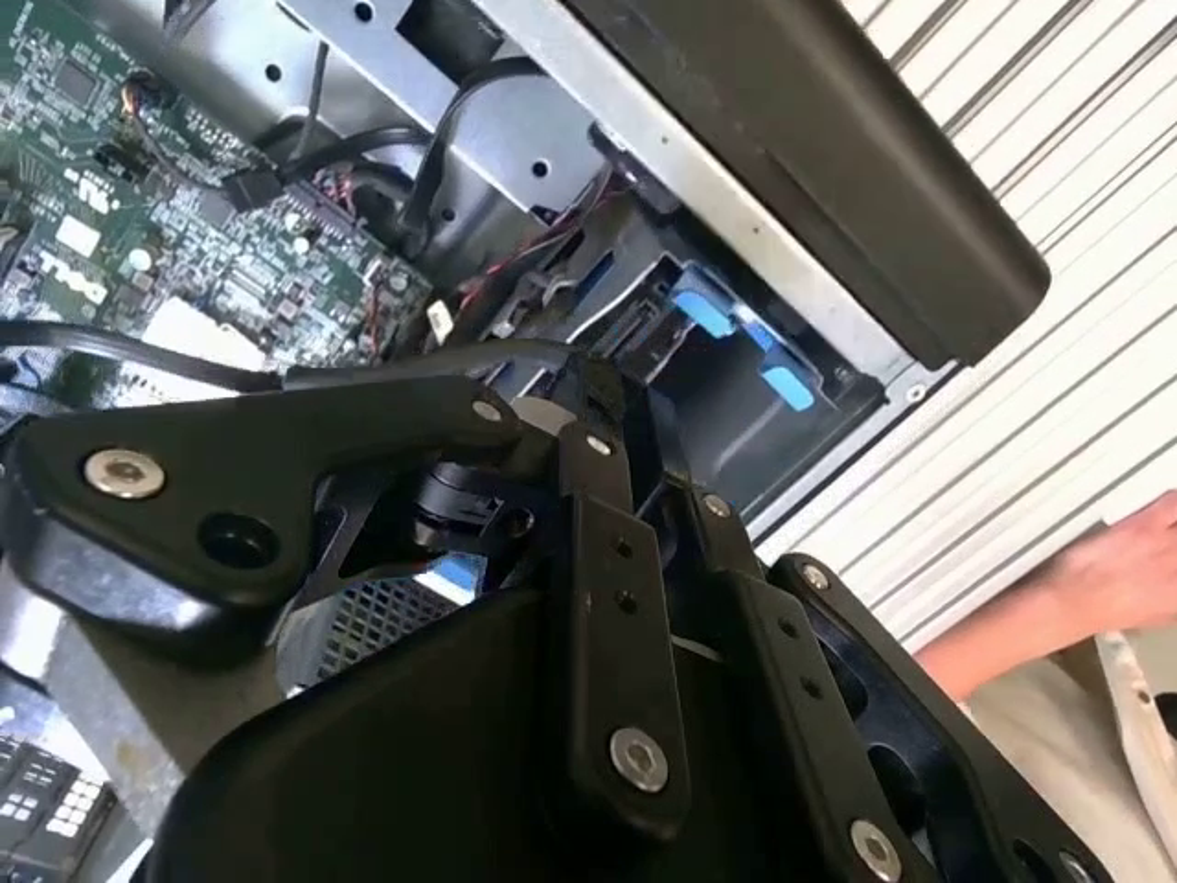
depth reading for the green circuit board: 28.7cm
